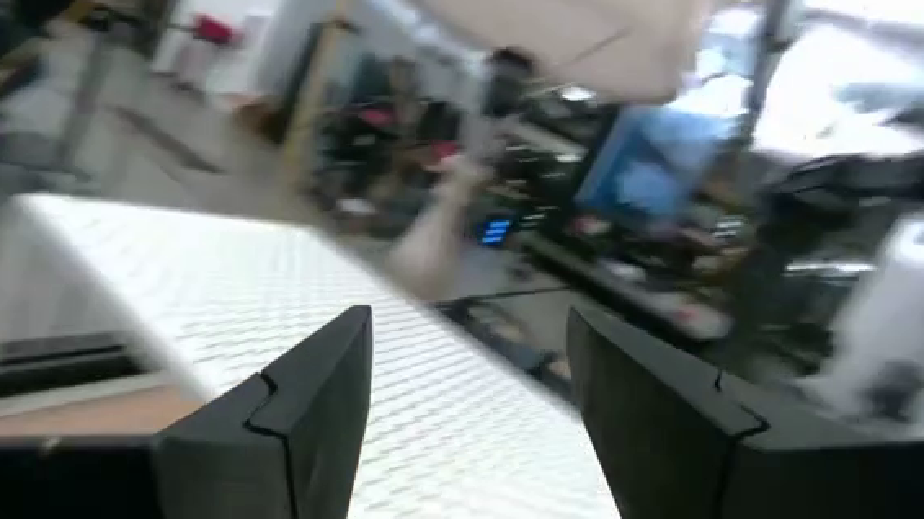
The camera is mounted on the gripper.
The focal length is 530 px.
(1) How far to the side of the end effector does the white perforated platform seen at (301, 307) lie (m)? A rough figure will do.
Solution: Just about 0.08 metres left.
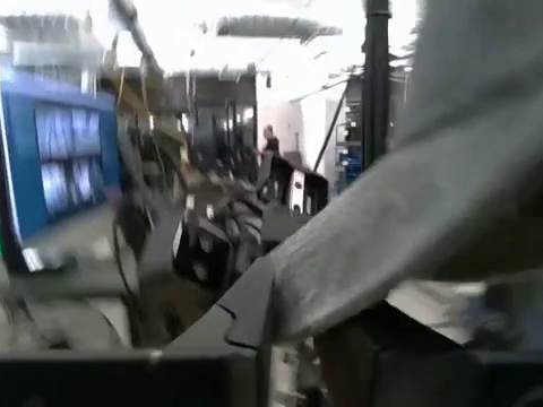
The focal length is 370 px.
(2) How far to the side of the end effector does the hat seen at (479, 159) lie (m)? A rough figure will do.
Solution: Just about 0.04 metres right.
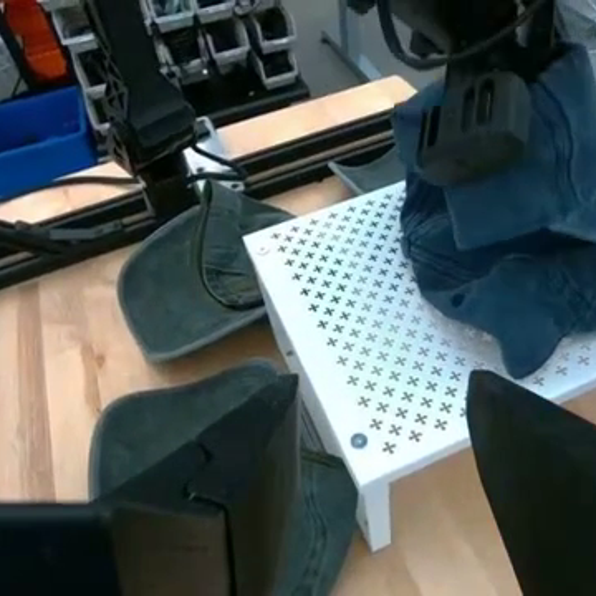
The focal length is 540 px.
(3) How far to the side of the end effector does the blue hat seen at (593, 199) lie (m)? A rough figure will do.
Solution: Just about 0.13 metres right.
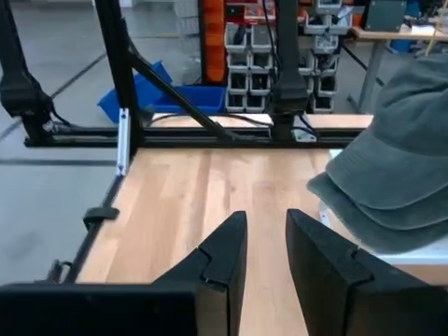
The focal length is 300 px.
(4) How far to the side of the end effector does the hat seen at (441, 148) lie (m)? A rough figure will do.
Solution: Just about 0.20 metres right.
